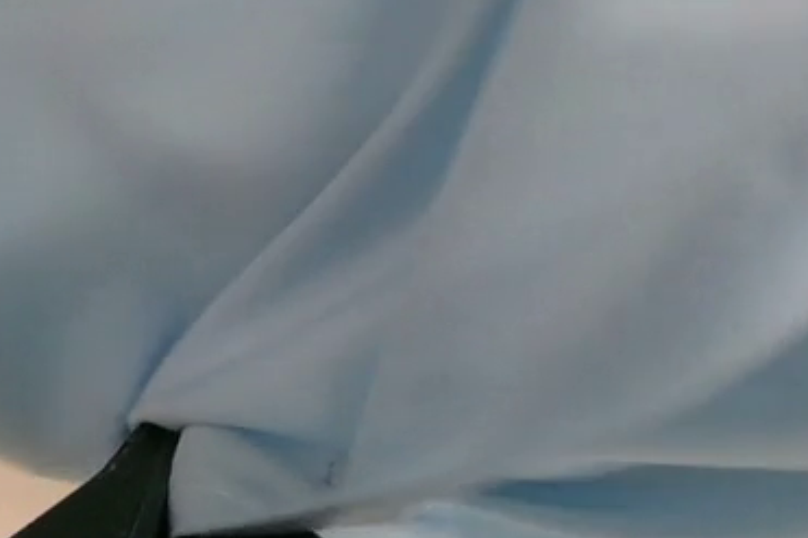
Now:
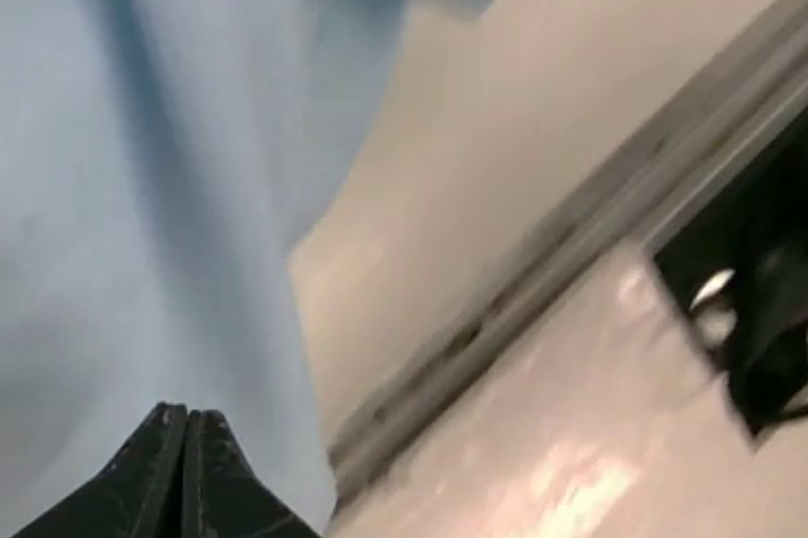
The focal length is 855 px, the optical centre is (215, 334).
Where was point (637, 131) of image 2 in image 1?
out of view
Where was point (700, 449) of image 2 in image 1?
out of view
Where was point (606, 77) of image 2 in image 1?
out of view
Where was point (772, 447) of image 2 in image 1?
out of view
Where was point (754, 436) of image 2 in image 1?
out of view
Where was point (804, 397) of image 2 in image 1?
out of view
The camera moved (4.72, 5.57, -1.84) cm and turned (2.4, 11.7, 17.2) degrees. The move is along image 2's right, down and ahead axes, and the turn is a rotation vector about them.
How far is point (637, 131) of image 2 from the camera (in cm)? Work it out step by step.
In image 1: out of view, so can't triangulate
Depth ≈ 35.1 cm
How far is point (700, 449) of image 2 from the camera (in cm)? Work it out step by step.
In image 1: out of view, so can't triangulate
Depth ≈ 38.7 cm
